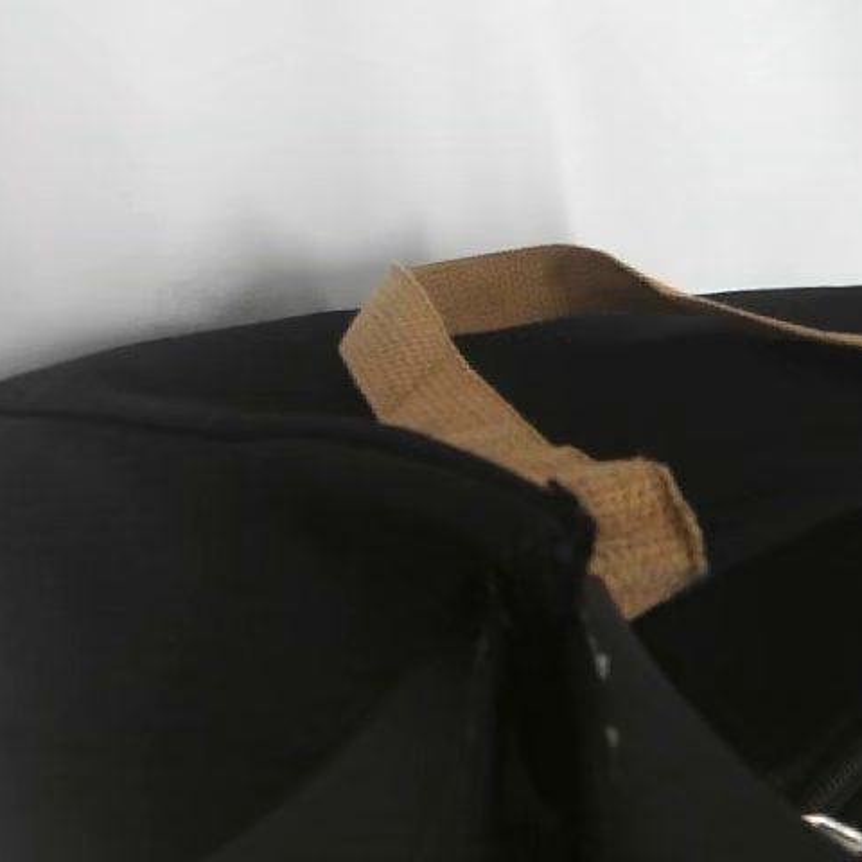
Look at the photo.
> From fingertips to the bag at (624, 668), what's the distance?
Approximately 3.2 centimeters.
